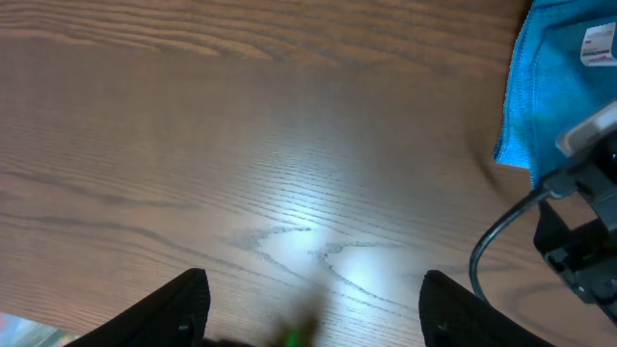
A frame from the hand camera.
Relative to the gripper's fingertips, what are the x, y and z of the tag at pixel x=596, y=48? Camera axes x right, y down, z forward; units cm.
(23.0, -13.5, 15.4)
